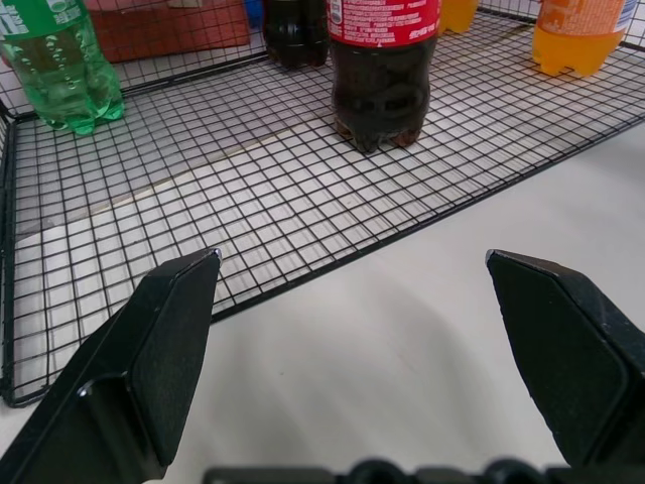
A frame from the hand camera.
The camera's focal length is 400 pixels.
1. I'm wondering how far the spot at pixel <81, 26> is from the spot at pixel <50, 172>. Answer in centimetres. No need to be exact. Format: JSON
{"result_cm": 10}
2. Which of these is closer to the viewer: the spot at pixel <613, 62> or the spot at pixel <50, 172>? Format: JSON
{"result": "spot at pixel <50, 172>"}
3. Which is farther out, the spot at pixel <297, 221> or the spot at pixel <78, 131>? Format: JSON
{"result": "spot at pixel <78, 131>"}
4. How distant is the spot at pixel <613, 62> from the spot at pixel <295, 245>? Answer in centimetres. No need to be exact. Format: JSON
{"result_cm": 32}
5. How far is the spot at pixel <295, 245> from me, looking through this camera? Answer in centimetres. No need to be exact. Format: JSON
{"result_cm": 20}
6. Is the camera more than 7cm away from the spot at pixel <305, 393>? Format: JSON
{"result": true}
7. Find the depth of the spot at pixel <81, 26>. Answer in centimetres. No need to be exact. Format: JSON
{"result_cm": 25}
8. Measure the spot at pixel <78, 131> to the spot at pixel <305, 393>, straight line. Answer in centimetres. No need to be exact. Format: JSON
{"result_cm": 26}
